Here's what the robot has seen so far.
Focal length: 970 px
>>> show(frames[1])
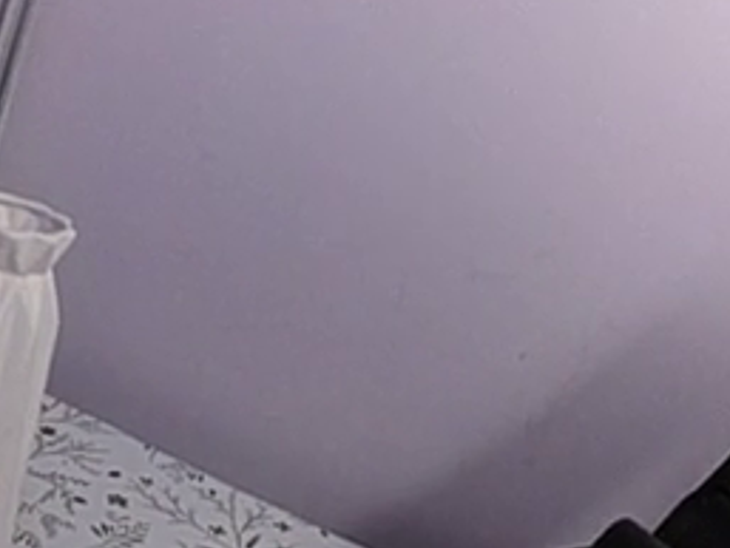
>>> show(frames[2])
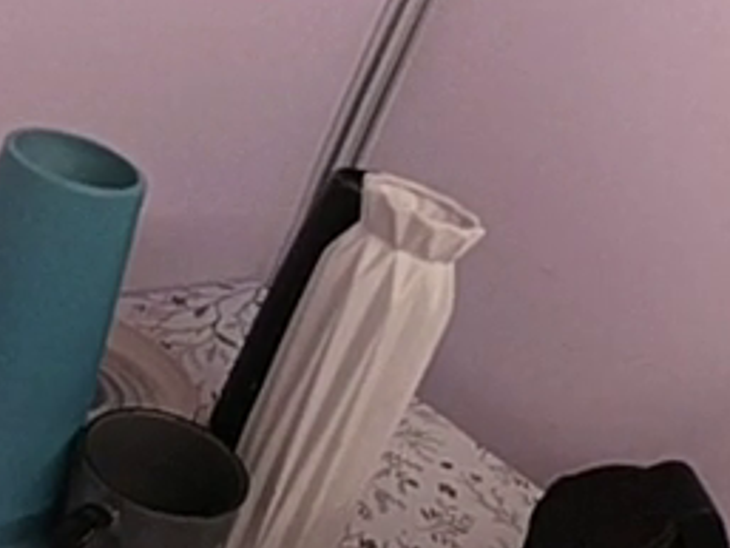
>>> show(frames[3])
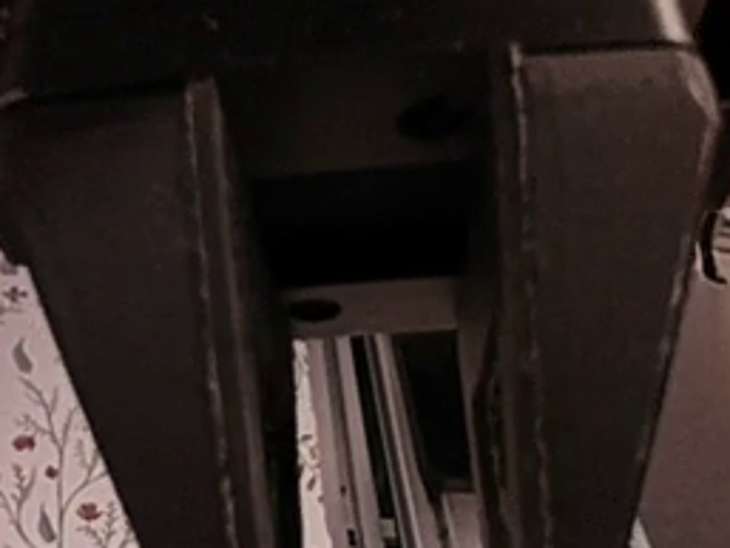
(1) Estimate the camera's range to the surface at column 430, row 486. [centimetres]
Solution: 49.3 cm.
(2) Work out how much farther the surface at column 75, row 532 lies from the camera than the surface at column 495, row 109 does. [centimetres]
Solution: 33.4 cm.
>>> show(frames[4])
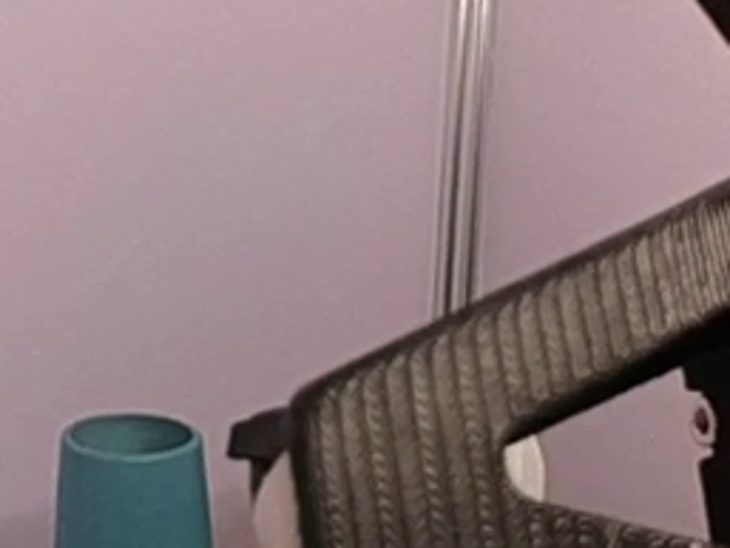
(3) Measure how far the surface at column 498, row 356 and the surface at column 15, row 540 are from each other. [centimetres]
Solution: 64.9 cm.
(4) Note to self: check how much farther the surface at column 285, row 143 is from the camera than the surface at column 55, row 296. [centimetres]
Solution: 13.8 cm.
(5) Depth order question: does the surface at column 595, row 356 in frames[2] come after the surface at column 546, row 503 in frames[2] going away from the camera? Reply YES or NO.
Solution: YES.
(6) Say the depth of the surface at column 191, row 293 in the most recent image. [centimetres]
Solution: 73.9 cm.
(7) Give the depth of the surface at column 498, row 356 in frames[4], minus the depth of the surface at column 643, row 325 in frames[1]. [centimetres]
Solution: -65.3 cm.
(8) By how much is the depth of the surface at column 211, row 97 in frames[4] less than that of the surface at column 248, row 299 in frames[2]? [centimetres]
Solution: 19.2 cm.
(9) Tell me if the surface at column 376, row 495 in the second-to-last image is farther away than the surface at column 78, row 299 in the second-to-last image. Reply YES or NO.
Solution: YES.
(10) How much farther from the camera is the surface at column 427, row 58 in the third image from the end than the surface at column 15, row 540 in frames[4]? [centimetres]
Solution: 28.0 cm.
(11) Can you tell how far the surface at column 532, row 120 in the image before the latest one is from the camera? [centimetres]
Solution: 8.8 cm.
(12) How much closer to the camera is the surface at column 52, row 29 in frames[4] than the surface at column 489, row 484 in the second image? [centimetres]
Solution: 16.0 cm.
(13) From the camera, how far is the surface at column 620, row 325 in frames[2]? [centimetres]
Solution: 82.1 cm.
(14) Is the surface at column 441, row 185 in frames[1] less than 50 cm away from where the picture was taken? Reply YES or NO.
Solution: NO.
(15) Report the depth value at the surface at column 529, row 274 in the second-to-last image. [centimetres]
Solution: 8.7 cm.
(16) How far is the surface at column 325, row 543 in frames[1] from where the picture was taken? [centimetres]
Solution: 75.1 cm.
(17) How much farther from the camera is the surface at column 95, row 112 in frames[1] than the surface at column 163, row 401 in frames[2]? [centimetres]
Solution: 17.3 cm.
